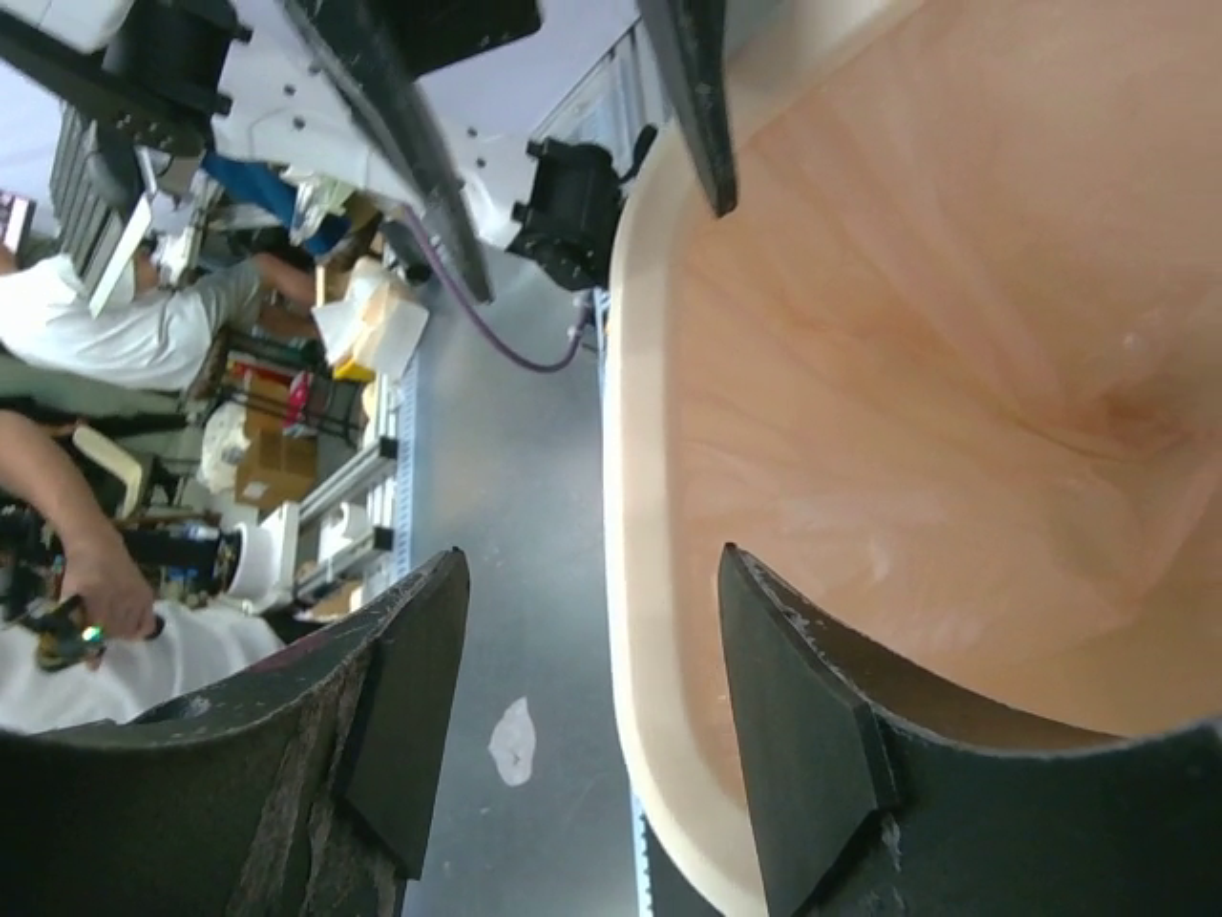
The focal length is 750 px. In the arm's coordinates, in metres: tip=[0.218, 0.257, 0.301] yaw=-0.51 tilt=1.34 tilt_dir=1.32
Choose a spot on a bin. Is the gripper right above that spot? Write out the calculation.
Bin: at (923, 381)
Where the gripper would land: (685, 585)
Gap right in the picture ≈ 0.012 m
Gap up in the picture ≈ 0.087 m
Picture right, in the arm's axes = (cos(yaw), sin(yaw)) = (cos(-0.51), sin(-0.51)) = (0.873, -0.488)
Picture up, in the arm's axes = (-sin(yaw), cos(yaw)) = (0.488, 0.873)
Move = gap right * picture right + gap up * picture up = 0.012 * (0.873, -0.488) + 0.087 * (0.488, 0.873) = (0.053, 0.070) m
Target = tip + move = (0.218, 0.257) + (0.053, 0.070) = (0.271, 0.327) m
Length of the move = sqrt(0.053^2 + 0.070^2) = 0.088 m
Lined up (within 0.02 m)? 0.088 >= 0.02, so no
